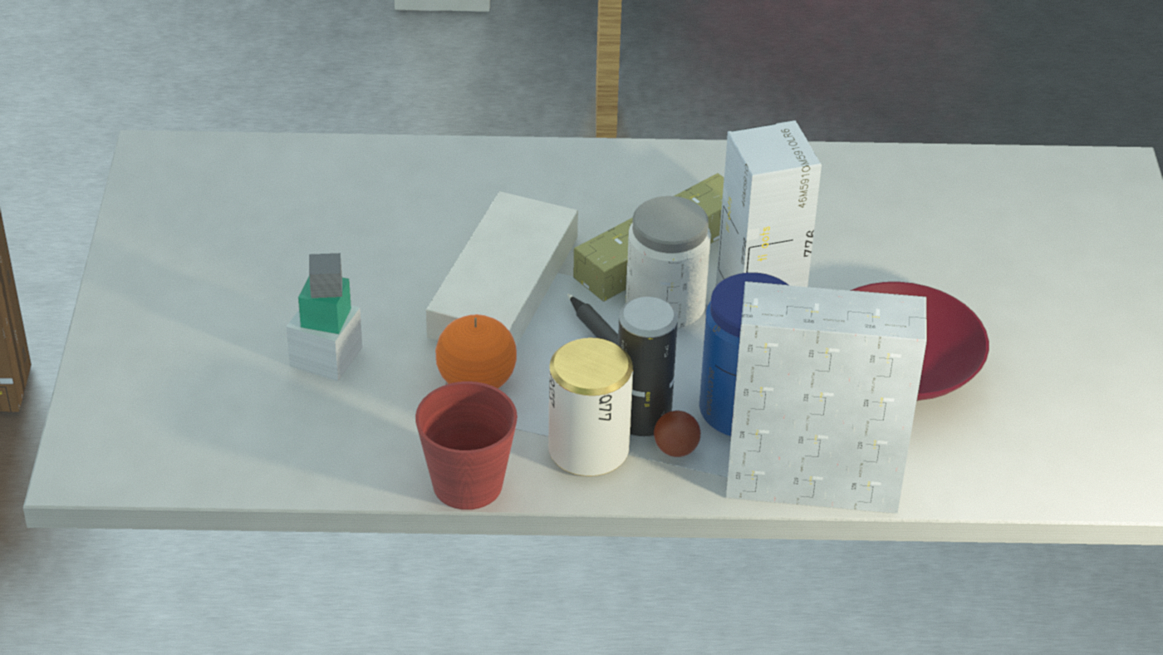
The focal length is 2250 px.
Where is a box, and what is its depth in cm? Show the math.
Location: (768, 204)
Edges: (723, 200), (815, 207)
Apparent span = √((815 - 723)² + (207 - 200)²) = 92 px
Physical span ≈ 9.1 cm
Depth = focal length × physical span / apparent span = 2250 × 9.1 / 92 = 222.6 cm
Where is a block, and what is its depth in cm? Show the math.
Location: (326, 275)
Edges: (324, 253), (326, 297)
Apparent span = √((326 - 324)² + (297 - 253)²) = 44 px
Physical span ≈ 4.1 cm
Depth = focal length × physical span / apparent span = 2250 × 4.1 / 44 = 209.7 cm
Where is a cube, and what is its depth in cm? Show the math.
Location: (325, 347)
Edges: (289, 348), (361, 341)
Apparent span = √((361 - 289)² + (348 - 341)²) = 72 px
Physical span ≈ 7.0 cm
Depth = focal length × physical span / apparent span = 2250 × 7.0 / 72 = 218.8 cm
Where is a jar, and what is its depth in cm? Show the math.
Location: (669, 255)
Edges: (628, 258), (708, 264)
Apparent span = √((708 - 628)² + (264 - 258)²) = 80 px
Physical span ≈ 7.7 cm
Depth = focal length × physical span / apparent span = 2250 × 7.7 / 80 = 216.6 cm
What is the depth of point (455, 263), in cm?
220.4
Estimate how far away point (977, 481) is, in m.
2.05
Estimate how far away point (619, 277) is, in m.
2.22
